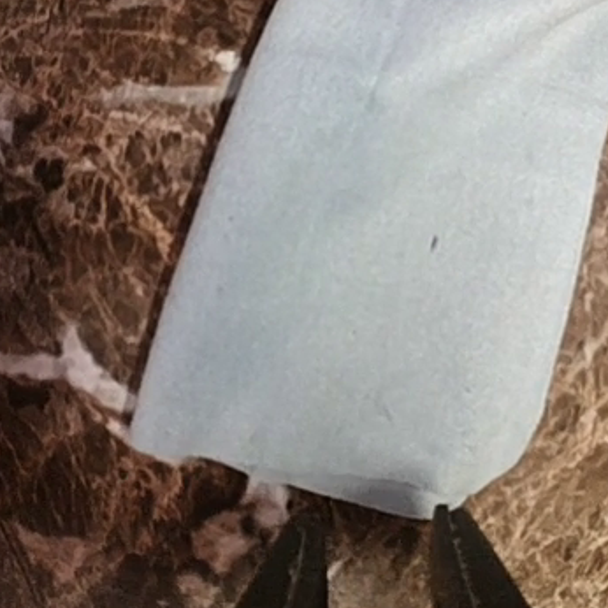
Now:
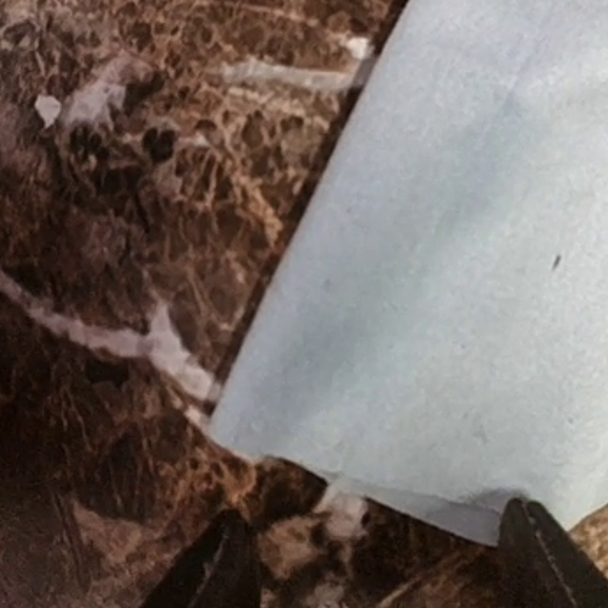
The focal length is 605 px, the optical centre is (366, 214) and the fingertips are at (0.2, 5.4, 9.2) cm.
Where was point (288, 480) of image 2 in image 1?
[211, 477]
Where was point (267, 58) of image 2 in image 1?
[142, 80]
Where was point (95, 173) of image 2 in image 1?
out of view
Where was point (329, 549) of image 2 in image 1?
[261, 537]
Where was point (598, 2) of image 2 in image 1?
out of view
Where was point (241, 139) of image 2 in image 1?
[125, 160]
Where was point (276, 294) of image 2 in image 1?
[174, 304]
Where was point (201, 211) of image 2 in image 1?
[95, 233]
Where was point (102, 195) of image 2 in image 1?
[3, 228]
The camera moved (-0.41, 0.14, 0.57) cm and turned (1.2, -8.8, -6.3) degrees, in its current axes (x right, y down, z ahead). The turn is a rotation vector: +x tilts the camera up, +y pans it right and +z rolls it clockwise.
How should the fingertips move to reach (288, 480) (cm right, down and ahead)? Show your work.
Same point in image 1: (211, 477)
Lens distortion: too large to triangulate
Depth ≈ 9.5 cm
Right of the camera ≈ -1.3 cm
Down from the camera ≈ 4.5 cm
Offset = (right, down, depth) - fingertips = (-1.3, 4.5, 9.5) - (0.2, 5.4, 9.2) = (-1.5, -0.9, 0.3) cm
Is that point where the fingertips would close? maybe
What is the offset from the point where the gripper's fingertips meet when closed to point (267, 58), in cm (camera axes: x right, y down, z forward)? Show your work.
Same point in image 1: (142, 80)
Lens distortion: too large to triangulate
Depth ≈ 9.4 cm
Right of the camera = (x - centre x) × depth / focal length = (267 - 366) × 9.4 / 605 = -1.5 cm
Down from the camera = (y - centre y) × depth / focal length = (58 - 214) × 9.4 / 605 = -2.4 cm
Offset = (right, down, depth) - fingertips = (-1.5, -2.4, 9.4) - (0.2, 5.4, 9.2) = (-1.7, -7.8, 0.2) cm
Is that point where the fingertips would close? no
